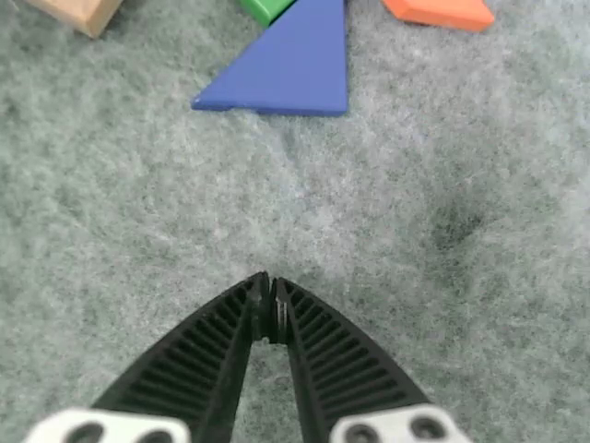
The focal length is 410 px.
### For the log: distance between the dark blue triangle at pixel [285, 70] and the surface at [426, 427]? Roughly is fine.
105 millimeters

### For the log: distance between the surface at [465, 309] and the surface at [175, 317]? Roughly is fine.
98 millimeters

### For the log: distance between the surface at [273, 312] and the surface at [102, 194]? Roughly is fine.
63 millimeters

